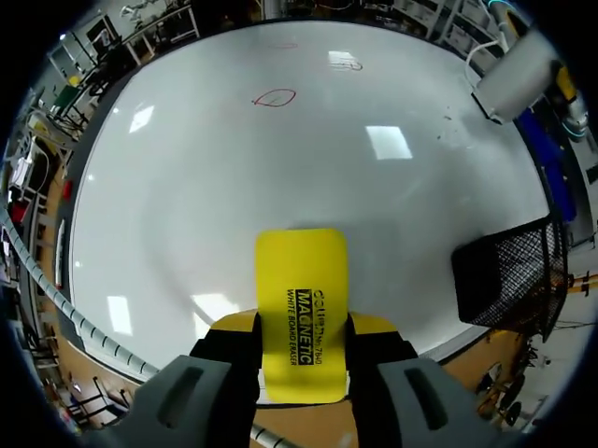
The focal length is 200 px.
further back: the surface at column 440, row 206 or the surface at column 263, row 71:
the surface at column 263, row 71
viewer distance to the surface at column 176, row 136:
16.2 centimetres
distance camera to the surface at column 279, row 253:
9.7 centimetres
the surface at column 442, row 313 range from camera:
12.6 centimetres
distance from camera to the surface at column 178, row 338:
11.9 centimetres
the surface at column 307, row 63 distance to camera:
18.8 centimetres
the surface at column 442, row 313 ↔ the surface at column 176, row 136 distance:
30.9 centimetres
